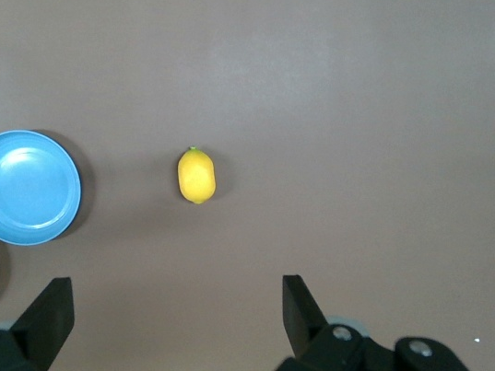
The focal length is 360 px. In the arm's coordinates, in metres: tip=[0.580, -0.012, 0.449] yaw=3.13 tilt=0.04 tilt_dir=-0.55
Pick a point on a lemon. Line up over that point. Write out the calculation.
Lemon: pixel (197, 176)
Going straight down, the gripper lands at: (202, 165)
Error right in the image ≈ -0.008 m
Error up in the image ≈ -0.017 m
Image right, in the arm's axes = (cos(yaw), sin(yaw)) = (cos(3.13), sin(3.13)) = (-1.000, 0.012)
Image up, in the arm's axes = (-sin(yaw), cos(yaw)) = (-0.012, -1.000)
Move = error right · image right + error up · image up = -0.008 · (-1.000, 0.012) + (-0.017) · (-0.012, -1.000) = (0.008, 0.017) m
New position = tip + move = (0.580, -0.012) + (0.008, 0.017) = (0.588, 0.005) m
Length of the move = √(0.008² + 0.017²) = 0.019 m
Already lined up (within 0.02 m)? 0.019 < 0.02, so yes
